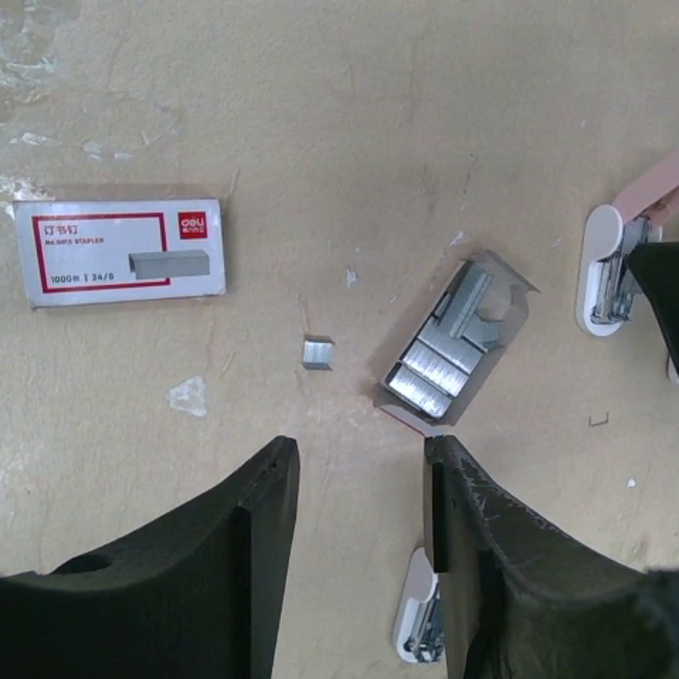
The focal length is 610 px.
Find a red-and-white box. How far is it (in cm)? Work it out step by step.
Position in the image: (109, 251)
Edges: (119, 202), (120, 301)
Size in the image = sqrt((120 - 119)**2 + (301 - 202)**2) = 99 px
True size ~ 3.6 cm
Depth = focal length * true size / size in the image = 610 * 3.6 / 99 = 22.2 cm
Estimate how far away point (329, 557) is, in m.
0.293
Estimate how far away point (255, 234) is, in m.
0.251
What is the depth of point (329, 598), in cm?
29.8
